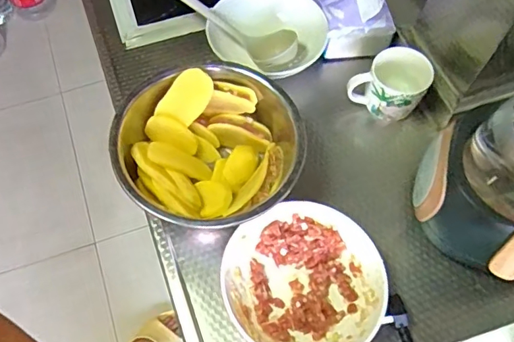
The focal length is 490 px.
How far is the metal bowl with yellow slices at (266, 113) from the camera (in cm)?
62.2
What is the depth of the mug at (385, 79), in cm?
69.4
